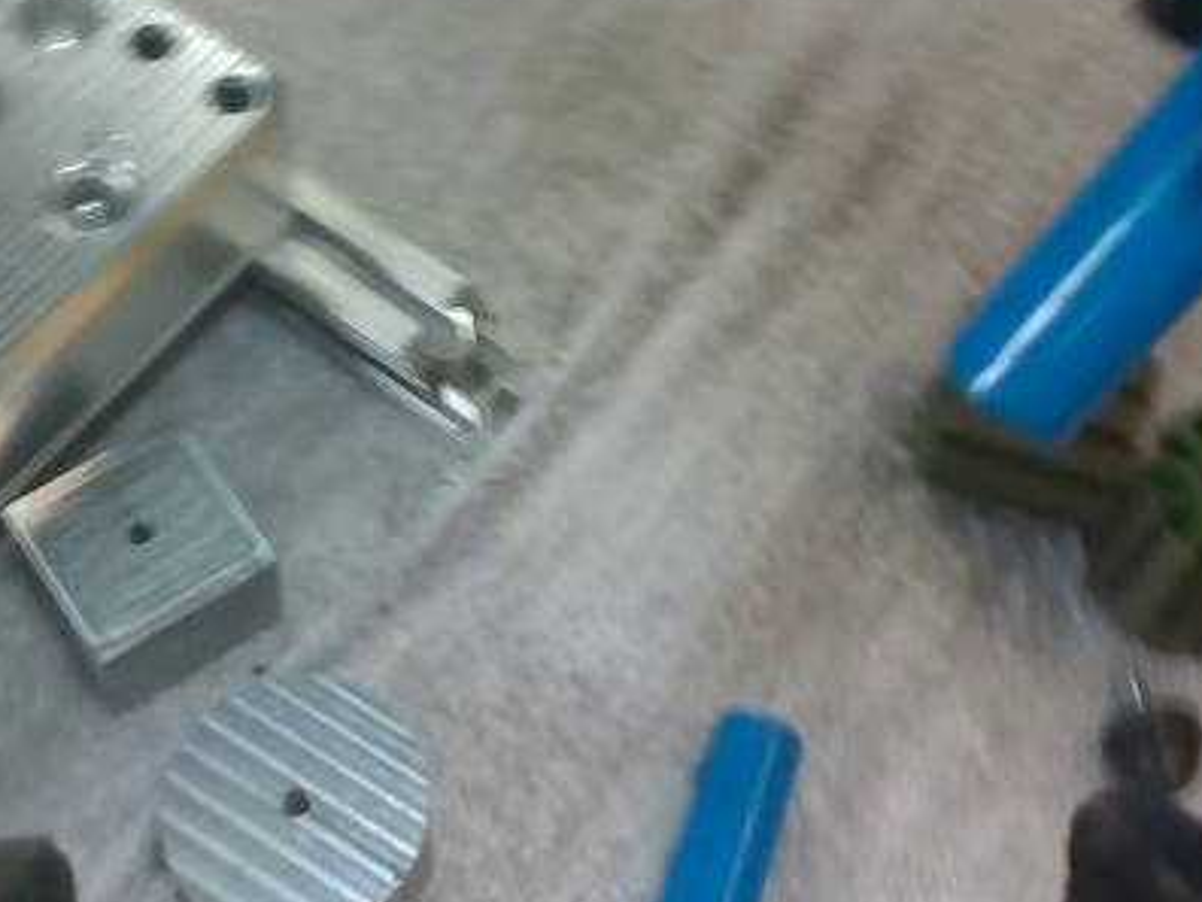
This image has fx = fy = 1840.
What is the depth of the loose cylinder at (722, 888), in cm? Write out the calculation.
Actual size ≈ 1.8 cm
Edges: (666, 871), (759, 899)
Size in pixels = √((759 - 666)² + (899 - 871)²) = 97 px
Depth = focal length · actual size / size in pixels = 1840 · 1.8 / 97 = 34.1 cm
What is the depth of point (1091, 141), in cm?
45.4
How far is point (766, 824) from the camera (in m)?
0.353
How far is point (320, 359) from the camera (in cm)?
41.7
